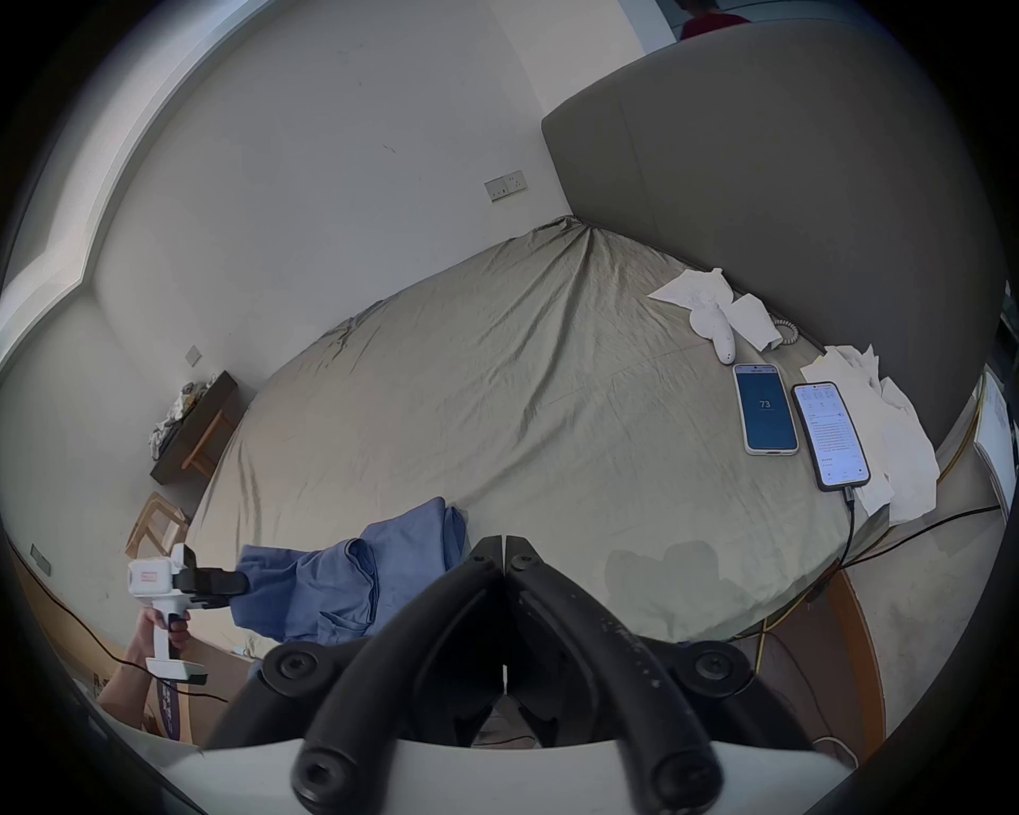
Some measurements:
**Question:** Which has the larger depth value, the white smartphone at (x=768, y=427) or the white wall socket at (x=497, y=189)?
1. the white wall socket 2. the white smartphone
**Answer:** 1

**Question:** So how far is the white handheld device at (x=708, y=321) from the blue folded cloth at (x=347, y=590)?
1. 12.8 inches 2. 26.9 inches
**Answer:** 2

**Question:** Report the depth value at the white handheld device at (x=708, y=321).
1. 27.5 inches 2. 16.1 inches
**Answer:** 2

